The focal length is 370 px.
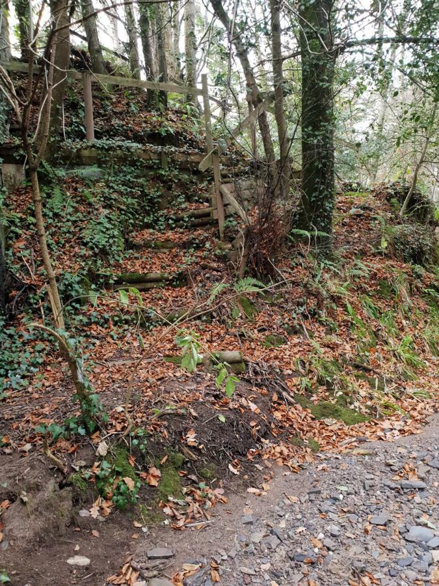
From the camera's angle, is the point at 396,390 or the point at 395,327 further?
the point at 395,327

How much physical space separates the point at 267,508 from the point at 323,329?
10.7 feet

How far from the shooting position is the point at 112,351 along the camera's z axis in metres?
4.86

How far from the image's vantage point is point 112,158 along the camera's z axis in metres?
8.14

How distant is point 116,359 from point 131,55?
10769 mm

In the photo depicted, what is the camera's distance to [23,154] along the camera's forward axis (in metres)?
7.03

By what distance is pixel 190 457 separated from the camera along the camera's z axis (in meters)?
3.29

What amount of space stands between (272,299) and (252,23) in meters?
4.57

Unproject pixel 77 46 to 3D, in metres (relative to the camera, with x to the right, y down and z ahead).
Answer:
(-4.77, -8.29, 12.56)

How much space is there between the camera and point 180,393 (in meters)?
3.83

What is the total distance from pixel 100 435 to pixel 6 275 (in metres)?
2.99

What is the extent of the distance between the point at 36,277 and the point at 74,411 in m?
2.80

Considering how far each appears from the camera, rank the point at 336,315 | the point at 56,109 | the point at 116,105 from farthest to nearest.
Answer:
the point at 116,105 > the point at 56,109 > the point at 336,315

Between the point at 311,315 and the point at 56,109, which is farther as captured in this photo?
the point at 56,109

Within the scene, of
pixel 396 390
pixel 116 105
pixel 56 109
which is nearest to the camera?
pixel 396 390

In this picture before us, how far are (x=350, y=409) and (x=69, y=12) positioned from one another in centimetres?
495

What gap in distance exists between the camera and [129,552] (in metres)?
2.51

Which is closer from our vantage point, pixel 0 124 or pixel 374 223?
pixel 0 124

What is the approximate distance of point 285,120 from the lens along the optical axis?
746 cm

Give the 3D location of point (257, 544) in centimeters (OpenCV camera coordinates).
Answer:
(27, 178, 264)

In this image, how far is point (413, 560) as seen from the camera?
2332 mm

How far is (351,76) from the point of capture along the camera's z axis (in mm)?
6469

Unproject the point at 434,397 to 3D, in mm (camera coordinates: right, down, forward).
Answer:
(2914, 1413, 5051)
